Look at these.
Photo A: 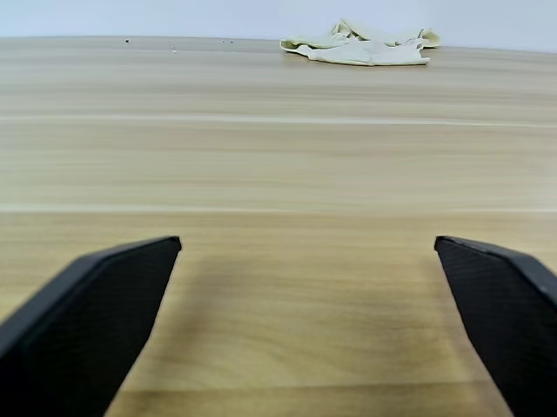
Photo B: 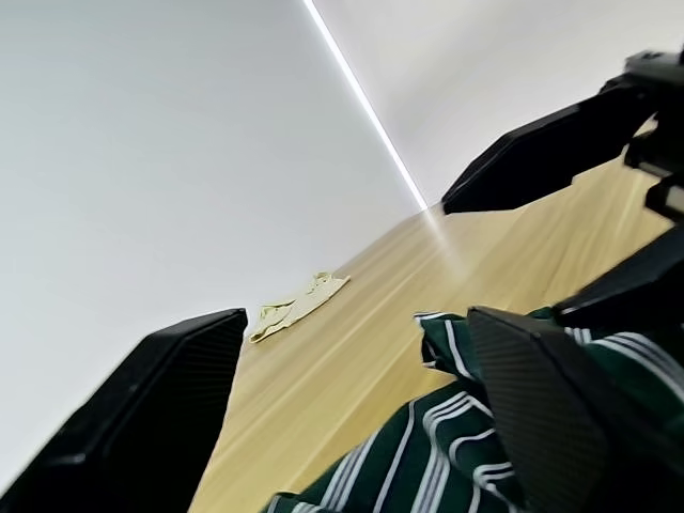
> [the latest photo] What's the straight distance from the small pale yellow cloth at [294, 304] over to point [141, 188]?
~14.8 in
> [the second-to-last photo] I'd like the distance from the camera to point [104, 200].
~5.9 in
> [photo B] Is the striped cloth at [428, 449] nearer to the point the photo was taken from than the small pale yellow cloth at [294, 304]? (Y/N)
Y
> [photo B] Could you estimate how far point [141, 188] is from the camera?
~24.8 in
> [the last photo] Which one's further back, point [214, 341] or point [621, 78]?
point [621, 78]
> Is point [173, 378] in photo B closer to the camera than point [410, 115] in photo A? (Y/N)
Y
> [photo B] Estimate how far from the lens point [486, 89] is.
~30.7 in
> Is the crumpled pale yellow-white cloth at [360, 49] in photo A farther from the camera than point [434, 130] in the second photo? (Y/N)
N
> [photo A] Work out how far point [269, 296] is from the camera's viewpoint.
~4.2 in
